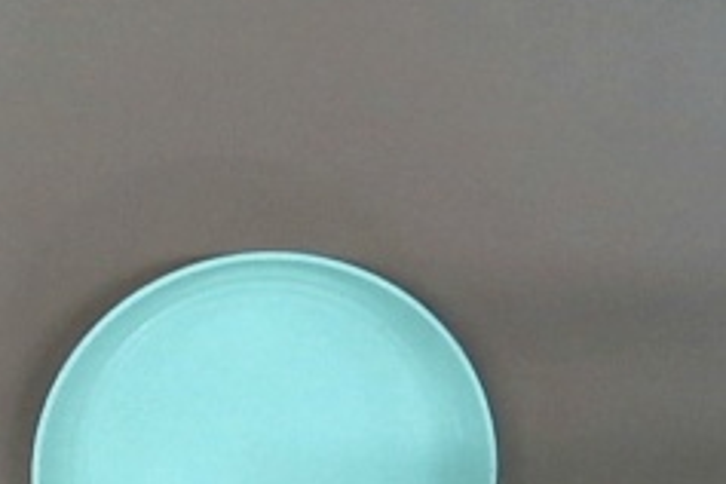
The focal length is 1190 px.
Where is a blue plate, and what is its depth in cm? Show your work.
Position in the image: (264, 436)
Edges: (35, 471), (494, 471)
Apparent size = 494 − 35 = 459 px
Actual size ≈ 19.7 cm
Depth = focal length × actual size ÷ apparent size = 1190 × 19.7 ÷ 459 = 51.1 cm
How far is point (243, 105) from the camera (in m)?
0.50
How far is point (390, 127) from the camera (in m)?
0.50
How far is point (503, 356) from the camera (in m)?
0.53
